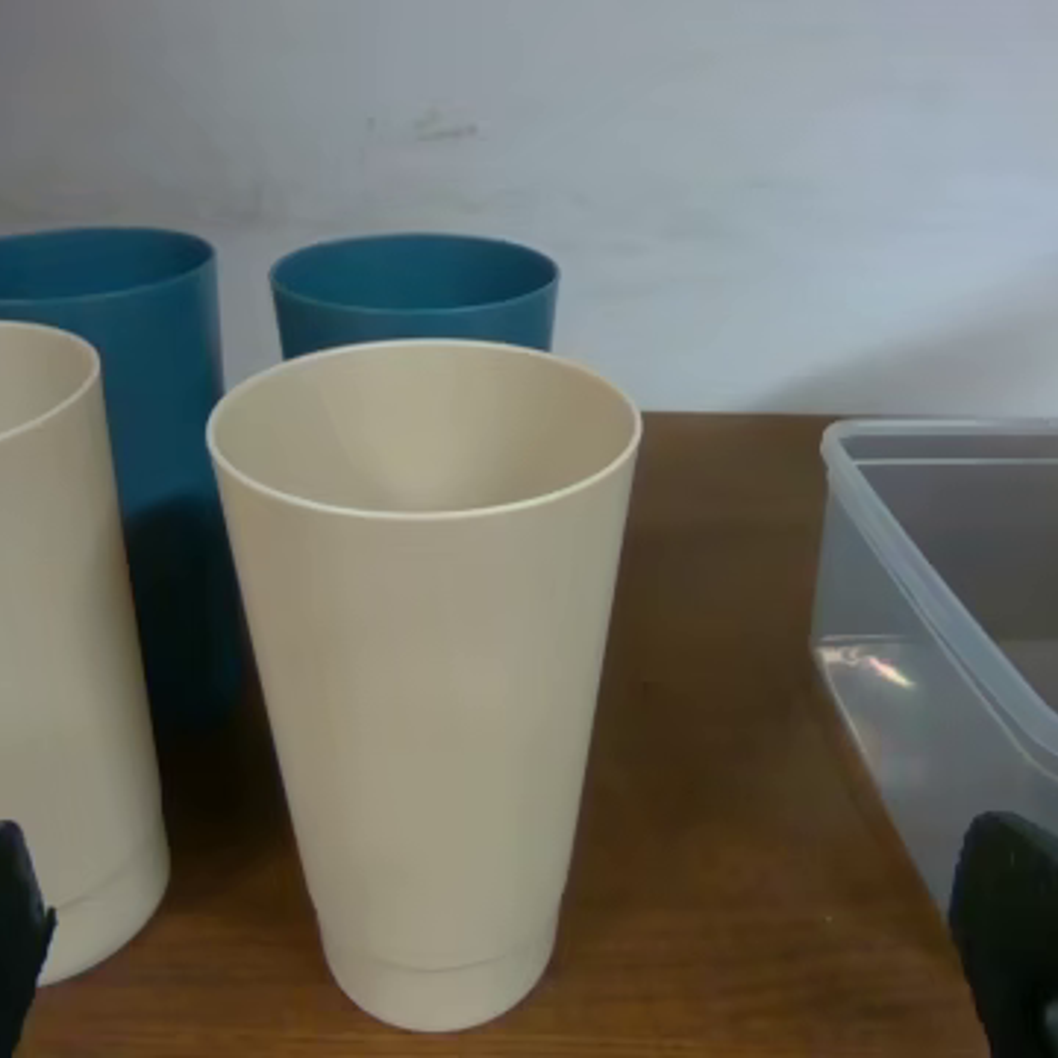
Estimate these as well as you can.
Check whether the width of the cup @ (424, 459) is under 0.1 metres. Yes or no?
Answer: Yes
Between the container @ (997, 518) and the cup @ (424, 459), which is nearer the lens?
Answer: The cup
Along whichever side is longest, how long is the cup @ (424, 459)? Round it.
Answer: 0.18 metres
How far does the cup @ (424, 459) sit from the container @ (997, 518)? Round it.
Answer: 0.26 metres
